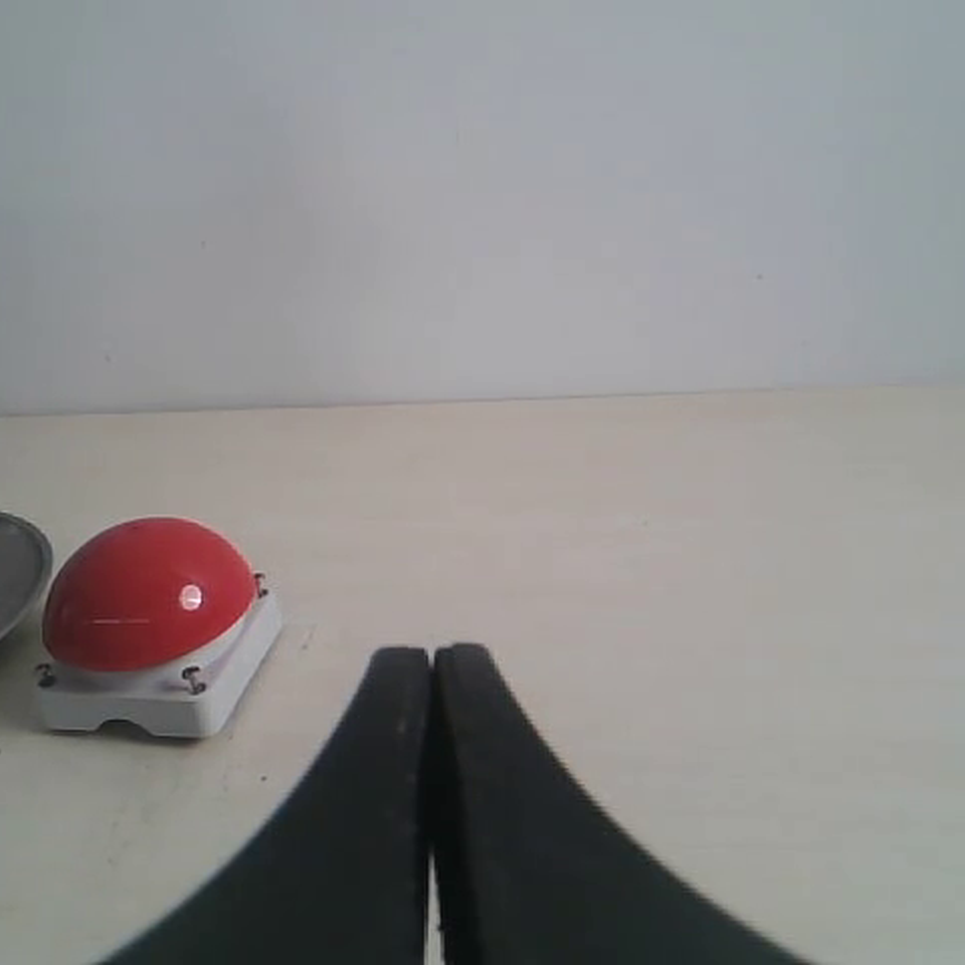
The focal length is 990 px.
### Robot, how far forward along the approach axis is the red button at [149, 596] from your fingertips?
25.8 cm

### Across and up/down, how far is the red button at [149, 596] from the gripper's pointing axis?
left 10.9 cm / down 12.7 cm

